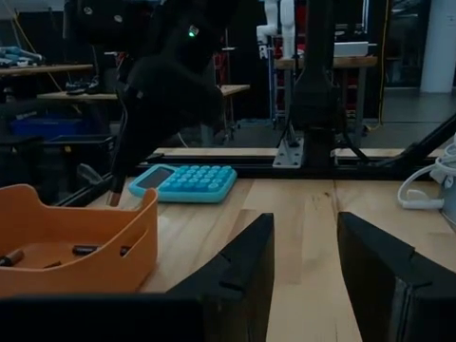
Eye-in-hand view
If the blue calculator were removed, would the number of items to the right of the gripper, from the camera's view, go down?
A: yes B: no
B
To measure how far the blue calculator is from the gripper, holding the tape's zero end at the blue calculator, which way would the tape run as seen from the camera, right or left?
A: left B: right
B
Is the right half of the image free of the part of the orange bin at (19, 224)?
A: yes B: no
A
